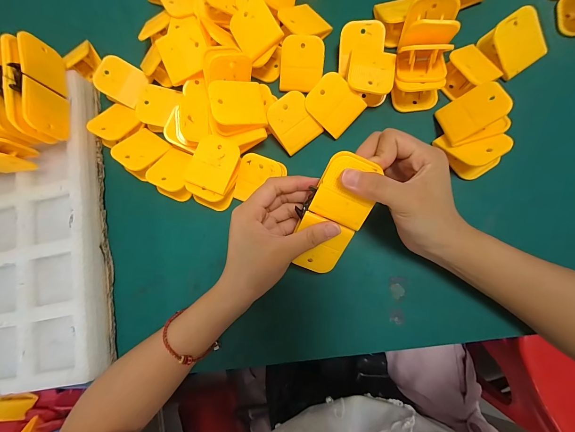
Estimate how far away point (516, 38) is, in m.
0.26
